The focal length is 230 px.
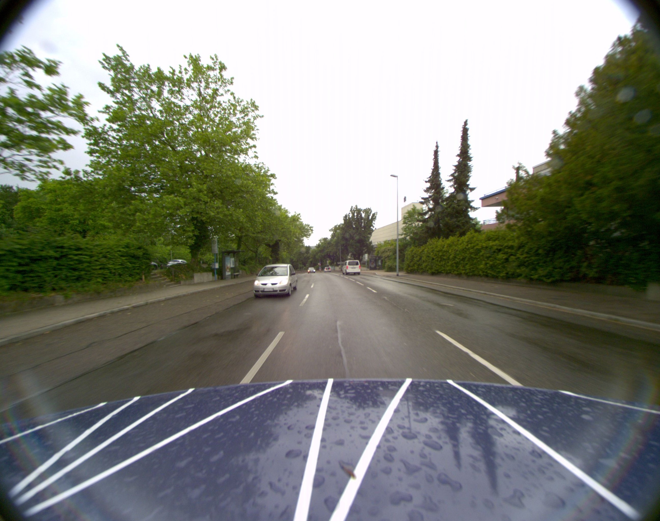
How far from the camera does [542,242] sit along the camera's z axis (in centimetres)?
1061

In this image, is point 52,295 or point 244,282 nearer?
point 52,295

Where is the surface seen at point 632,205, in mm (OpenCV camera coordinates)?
(8095, -1556, 6235)

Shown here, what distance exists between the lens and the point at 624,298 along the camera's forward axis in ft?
25.8

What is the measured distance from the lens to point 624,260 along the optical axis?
775 cm

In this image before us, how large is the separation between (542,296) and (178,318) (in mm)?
13370

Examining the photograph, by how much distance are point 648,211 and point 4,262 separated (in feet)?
59.6

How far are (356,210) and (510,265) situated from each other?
45136 millimetres

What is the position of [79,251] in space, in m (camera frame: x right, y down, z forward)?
(-9.89, -0.44, 9.09)

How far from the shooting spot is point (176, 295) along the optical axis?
11.7 metres

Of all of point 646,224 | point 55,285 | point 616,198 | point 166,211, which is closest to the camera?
point 616,198

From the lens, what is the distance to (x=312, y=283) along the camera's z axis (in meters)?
18.1

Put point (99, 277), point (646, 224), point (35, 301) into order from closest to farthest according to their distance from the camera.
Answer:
point (646, 224), point (35, 301), point (99, 277)

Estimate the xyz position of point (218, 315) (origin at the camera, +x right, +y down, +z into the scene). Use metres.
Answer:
(-3.81, 1.76, 7.84)

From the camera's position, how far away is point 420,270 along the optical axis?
23406 mm

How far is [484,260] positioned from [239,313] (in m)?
14.3

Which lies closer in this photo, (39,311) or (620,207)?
(620,207)

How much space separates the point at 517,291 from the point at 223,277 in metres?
21.6

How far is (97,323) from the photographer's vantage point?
22.2 ft

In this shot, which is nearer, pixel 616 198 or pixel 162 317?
pixel 616 198

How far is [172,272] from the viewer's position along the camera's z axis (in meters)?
15.3

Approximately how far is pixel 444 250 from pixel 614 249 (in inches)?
423

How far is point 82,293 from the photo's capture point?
8.82m
